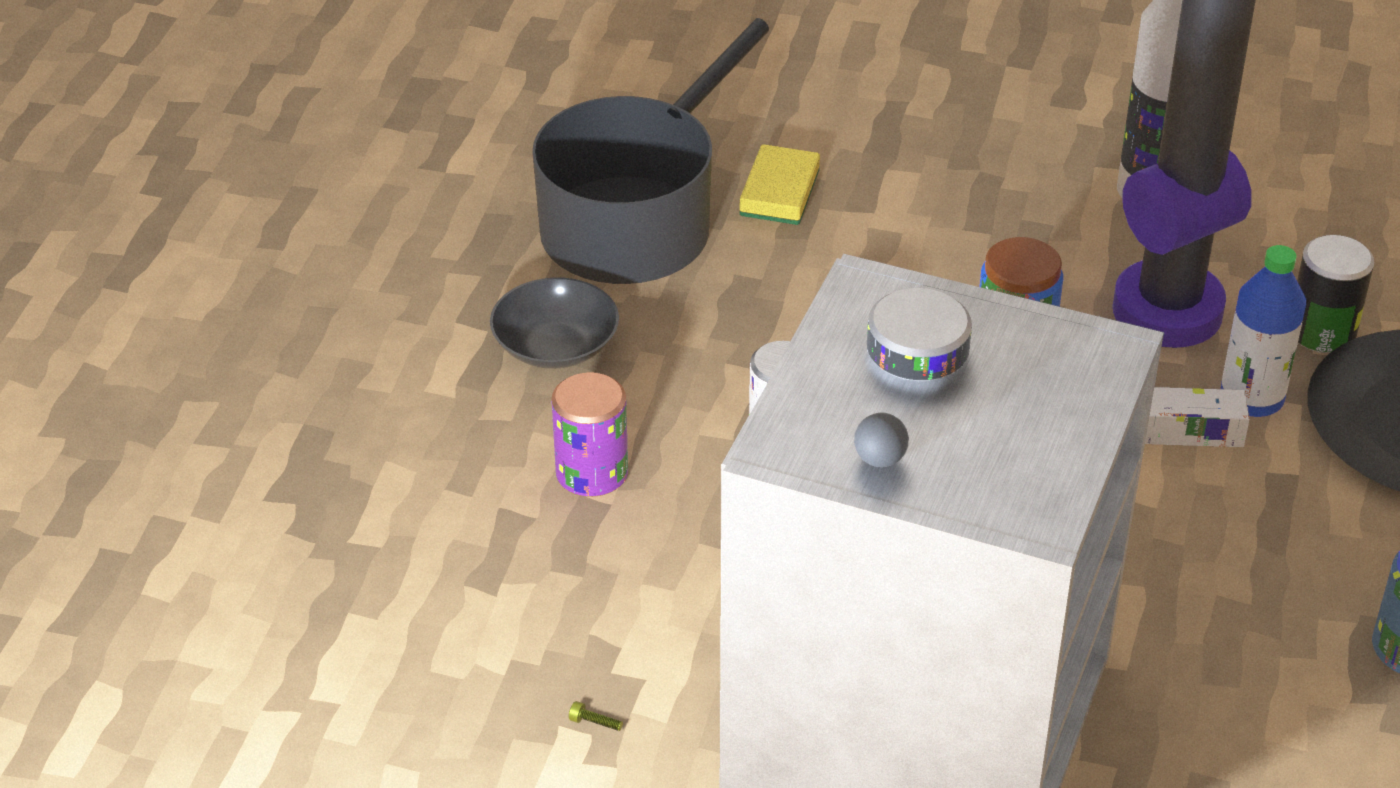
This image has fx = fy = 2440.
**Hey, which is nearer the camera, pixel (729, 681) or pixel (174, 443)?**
Pixel (729, 681).

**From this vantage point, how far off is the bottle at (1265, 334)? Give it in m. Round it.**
~2.5 metres.

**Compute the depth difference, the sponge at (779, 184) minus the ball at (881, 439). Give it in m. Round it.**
~0.9 metres.

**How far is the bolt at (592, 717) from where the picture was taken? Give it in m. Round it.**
~2.2 metres.

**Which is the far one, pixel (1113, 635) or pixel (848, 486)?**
Pixel (1113, 635).

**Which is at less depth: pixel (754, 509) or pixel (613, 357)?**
Pixel (754, 509).

